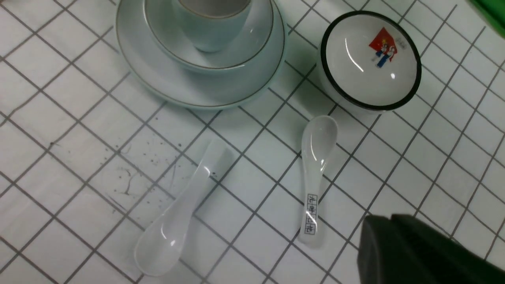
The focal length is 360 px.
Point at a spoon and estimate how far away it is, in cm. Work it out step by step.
Pixel: (321, 128)
Edges: (303, 242), (322, 115)
Size in pixels = √((322 - 303)² + (242 - 115)²) = 128 px
Actual size ≈ 13.7 cm
Depth = focal length · actual size / size in pixels = 360 · 13.7 / 128 = 38.5 cm
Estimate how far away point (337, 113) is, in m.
0.420
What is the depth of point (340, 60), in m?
0.412
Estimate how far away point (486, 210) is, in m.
0.444
